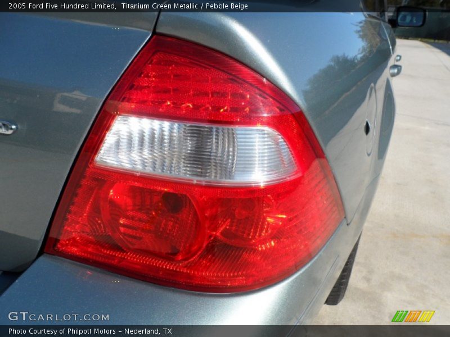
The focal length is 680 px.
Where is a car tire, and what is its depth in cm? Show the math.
Pixel: (342, 279)
Edge pixels: (331, 305), (360, 236)
Size in the image = sqrt((360 - 331)^2 + (305 - 236)^2) = 75 px
True size ≈ 25.0 cm
Distance = focal length * true size / size in the image = 680 * 25.0 / 75 = 226.7 cm
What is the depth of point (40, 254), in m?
1.310
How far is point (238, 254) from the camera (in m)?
1.287
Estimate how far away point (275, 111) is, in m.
1.247
